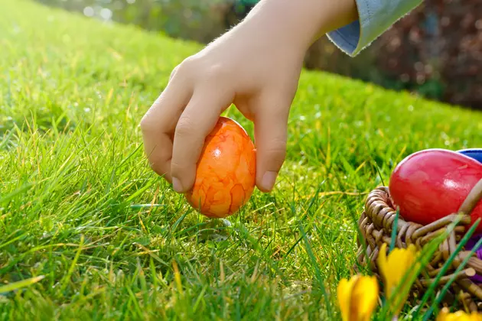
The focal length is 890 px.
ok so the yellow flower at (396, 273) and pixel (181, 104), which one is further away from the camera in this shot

Pixel (181, 104).

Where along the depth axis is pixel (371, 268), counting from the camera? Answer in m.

About 0.53 m.

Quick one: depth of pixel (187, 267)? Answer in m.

About 0.52 m.

